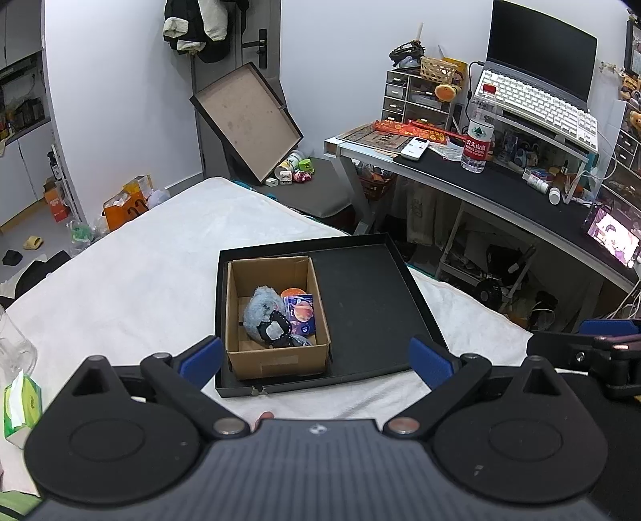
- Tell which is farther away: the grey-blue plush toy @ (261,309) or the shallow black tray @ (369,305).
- I'd go with the shallow black tray.
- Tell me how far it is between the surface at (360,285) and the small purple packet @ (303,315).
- Looks like 17.9 cm.
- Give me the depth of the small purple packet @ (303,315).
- Approximately 52.5 cm.
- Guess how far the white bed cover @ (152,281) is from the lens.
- It's 64.2 cm away.
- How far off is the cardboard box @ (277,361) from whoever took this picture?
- Somewhere near 43.3 cm.
